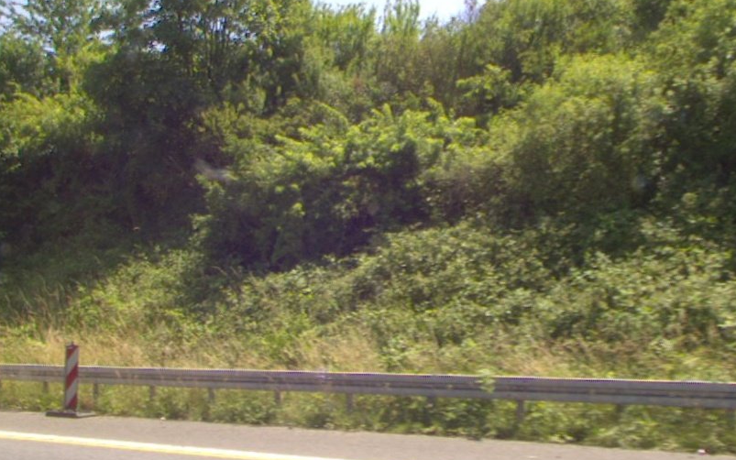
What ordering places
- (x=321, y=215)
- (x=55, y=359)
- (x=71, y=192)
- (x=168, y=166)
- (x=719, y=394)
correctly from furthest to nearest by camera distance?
(x=71, y=192)
(x=168, y=166)
(x=321, y=215)
(x=55, y=359)
(x=719, y=394)

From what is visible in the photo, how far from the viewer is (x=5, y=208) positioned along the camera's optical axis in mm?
27086

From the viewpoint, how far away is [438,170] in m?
19.8

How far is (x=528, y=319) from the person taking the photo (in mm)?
15687

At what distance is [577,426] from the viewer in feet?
38.4

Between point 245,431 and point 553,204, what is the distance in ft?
27.8

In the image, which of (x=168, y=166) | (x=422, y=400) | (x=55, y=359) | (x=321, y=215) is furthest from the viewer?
(x=168, y=166)

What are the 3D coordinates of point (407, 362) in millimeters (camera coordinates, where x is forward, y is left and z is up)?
(15291, -660, -2168)

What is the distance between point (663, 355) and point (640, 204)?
489cm

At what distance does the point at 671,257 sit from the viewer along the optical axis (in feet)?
53.6

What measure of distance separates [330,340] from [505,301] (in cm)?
326

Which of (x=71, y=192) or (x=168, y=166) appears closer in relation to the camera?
(x=168, y=166)

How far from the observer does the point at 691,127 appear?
18.1 metres

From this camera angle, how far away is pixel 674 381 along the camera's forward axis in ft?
41.0

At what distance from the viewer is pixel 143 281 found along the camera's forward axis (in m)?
20.9

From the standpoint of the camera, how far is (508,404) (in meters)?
12.9

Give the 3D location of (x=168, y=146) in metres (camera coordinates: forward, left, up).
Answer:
(26.36, 5.88, 2.35)

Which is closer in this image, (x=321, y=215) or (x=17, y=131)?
(x=321, y=215)

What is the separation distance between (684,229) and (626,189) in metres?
1.67

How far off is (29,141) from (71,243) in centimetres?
338

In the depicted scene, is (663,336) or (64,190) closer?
(663,336)

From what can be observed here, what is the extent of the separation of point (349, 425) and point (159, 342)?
7049 mm

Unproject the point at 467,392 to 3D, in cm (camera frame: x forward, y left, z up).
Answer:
(1270, -139, -221)
